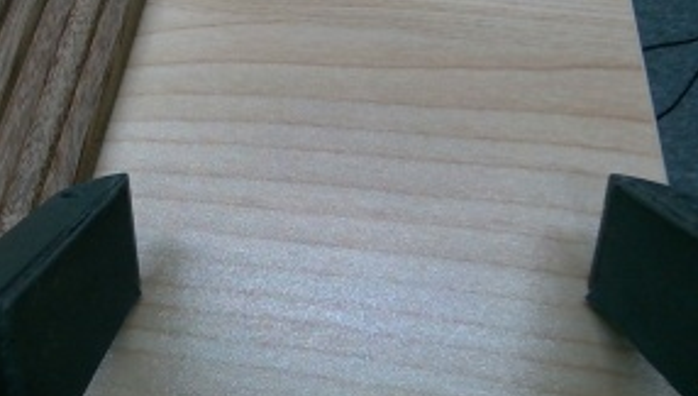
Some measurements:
By how much does the camera's distance to the spot at column 374, row 128 exceed its distance to the spot at column 213, row 360? Measure in inches. Leave out the unit.
Answer: 0.8
With the spot at column 118, row 309 as zero, what's the depth of the spot at column 345, row 167? Measure in inches. Leave out the unit.
Answer: 1.3
Distance, the spot at column 420, row 30 to the spot at column 118, row 309? Measure in inches. Leave out the unit.
Answer: 3.6
What depth would a depth sensor at the camera report for the spot at column 215, row 341? Measure in inches. Leave out the unit.
Answer: 3.8
